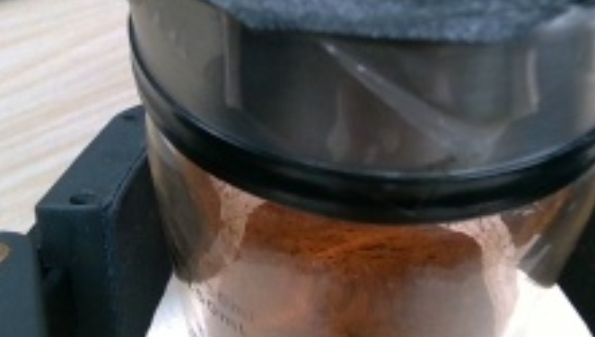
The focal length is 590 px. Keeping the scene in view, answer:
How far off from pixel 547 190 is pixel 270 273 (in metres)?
0.03

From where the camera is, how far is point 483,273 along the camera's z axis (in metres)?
0.07

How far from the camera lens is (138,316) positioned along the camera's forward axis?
84mm

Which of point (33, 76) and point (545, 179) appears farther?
point (33, 76)

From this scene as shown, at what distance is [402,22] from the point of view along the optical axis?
4.6cm

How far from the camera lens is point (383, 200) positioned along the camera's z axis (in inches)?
2.24

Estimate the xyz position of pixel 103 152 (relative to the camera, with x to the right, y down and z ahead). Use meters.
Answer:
(-0.028, -0.002, 0.085)

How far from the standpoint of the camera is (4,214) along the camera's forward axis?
20.3 cm

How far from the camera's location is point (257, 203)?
62mm

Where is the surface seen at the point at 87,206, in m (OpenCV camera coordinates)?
(-0.026, 0.005, 0.073)

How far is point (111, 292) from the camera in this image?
0.252 feet

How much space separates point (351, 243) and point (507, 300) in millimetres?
25

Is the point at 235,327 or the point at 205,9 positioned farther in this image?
the point at 235,327

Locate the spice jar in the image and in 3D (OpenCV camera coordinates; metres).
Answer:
(367, 195), at (0.007, 0.002, 0.057)

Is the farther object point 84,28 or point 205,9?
point 84,28

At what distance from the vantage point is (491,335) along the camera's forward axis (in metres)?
0.08

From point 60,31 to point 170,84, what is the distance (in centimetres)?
25.4
